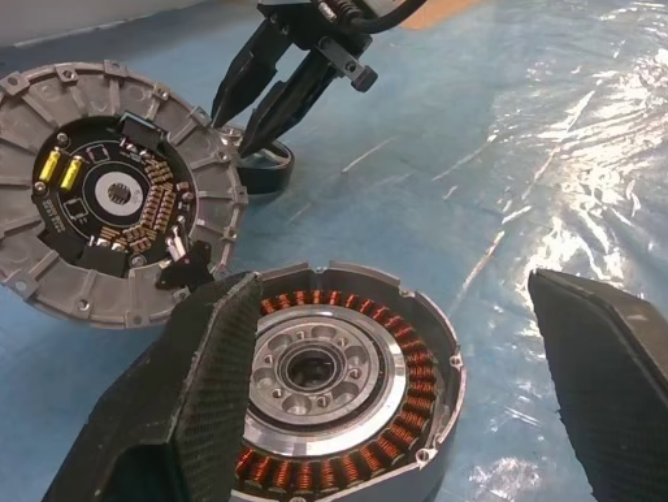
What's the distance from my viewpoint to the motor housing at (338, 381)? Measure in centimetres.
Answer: 15.5 cm
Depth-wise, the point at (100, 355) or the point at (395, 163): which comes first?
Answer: the point at (100, 355)
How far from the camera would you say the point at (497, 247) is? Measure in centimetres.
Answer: 25.0 cm
